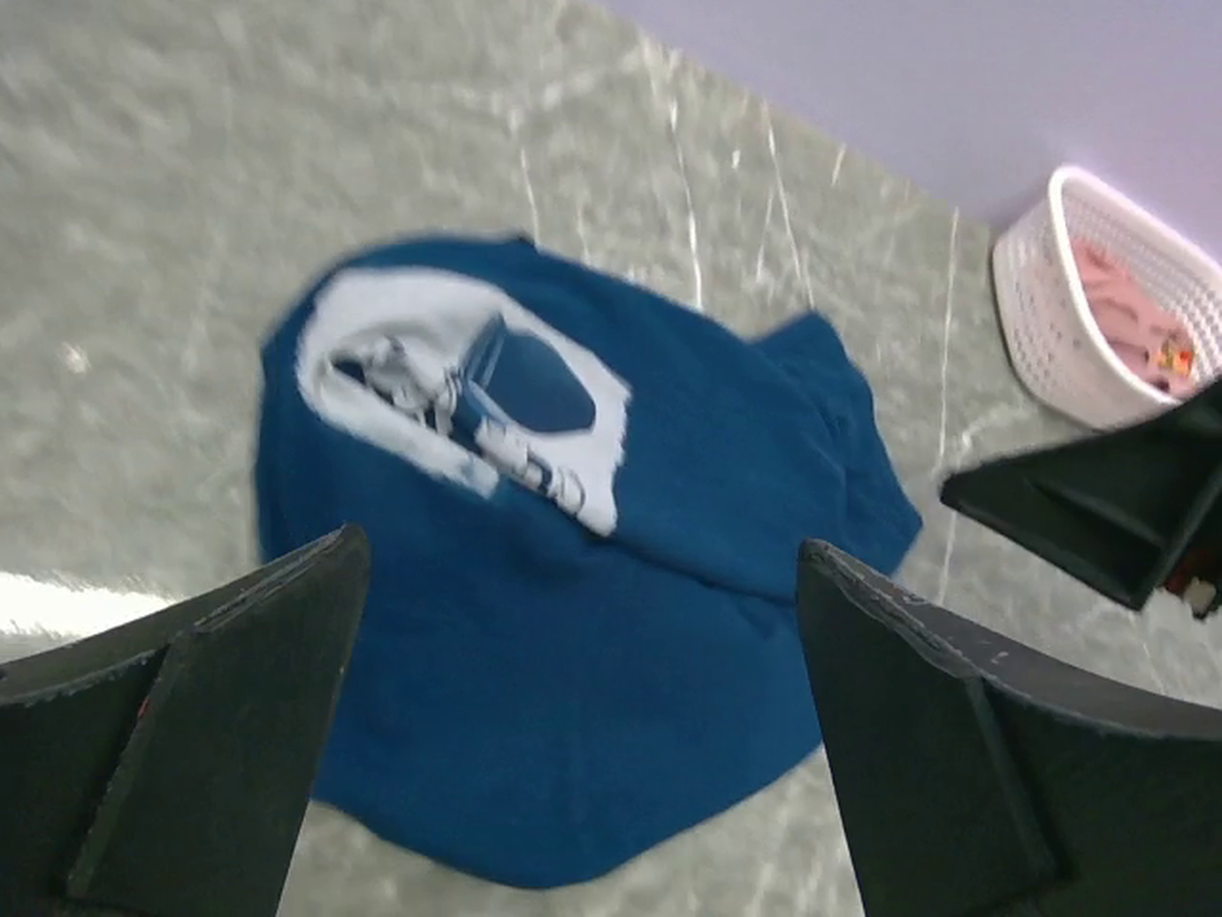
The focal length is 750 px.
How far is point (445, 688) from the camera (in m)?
0.337
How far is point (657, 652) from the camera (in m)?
0.394
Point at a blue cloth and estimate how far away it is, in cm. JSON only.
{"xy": [587, 478], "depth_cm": 37.0}
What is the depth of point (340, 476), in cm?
31.8
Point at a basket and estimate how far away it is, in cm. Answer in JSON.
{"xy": [1062, 358], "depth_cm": 63.2}
